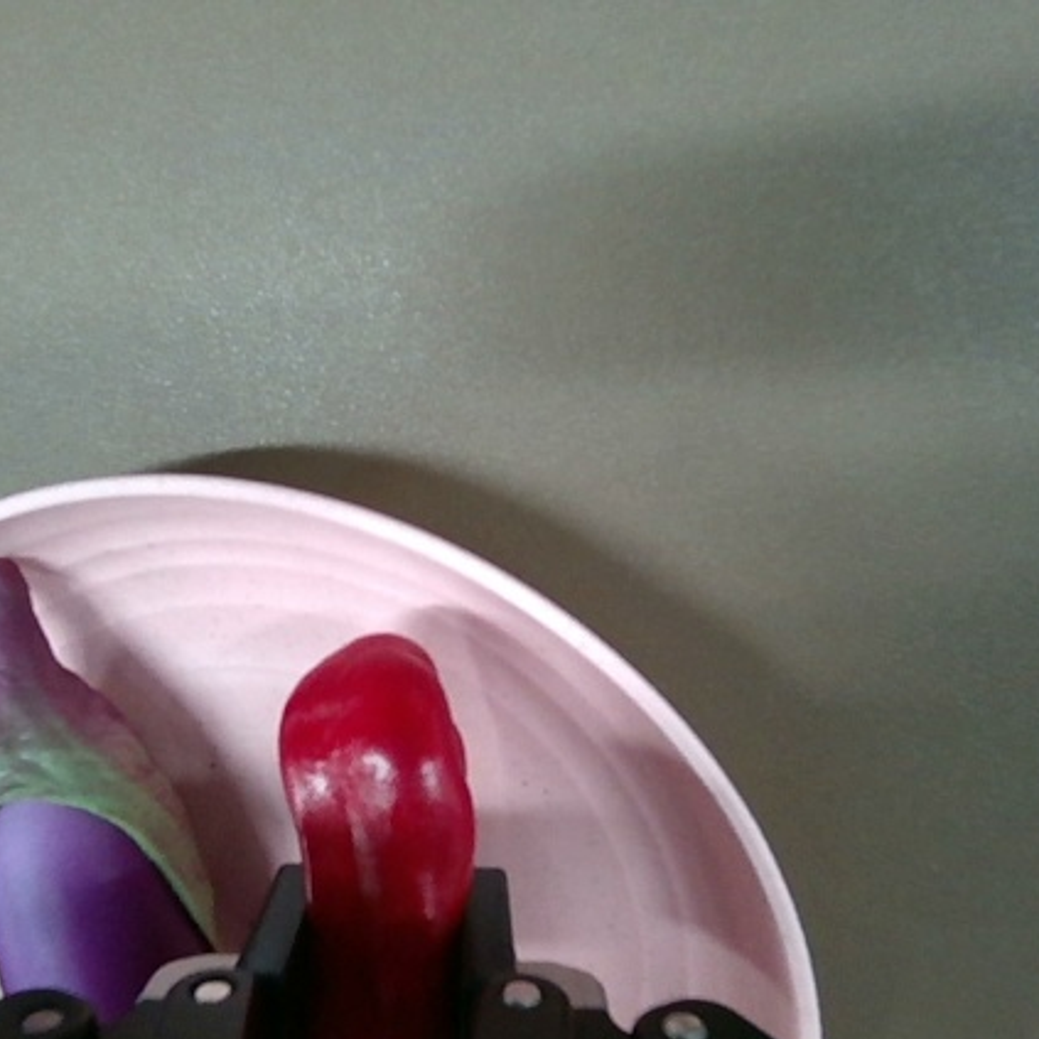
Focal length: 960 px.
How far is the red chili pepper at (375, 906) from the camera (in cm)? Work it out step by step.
True size ~ 2.2 cm
Edges: (311, 906), (466, 906)
Apparent size = 466 - 311 = 155 px
Distance = focal length * true size / apparent size = 960 * 2.2 / 155 = 13.6 cm
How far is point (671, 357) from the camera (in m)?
0.146
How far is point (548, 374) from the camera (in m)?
0.151
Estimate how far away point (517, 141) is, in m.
0.142
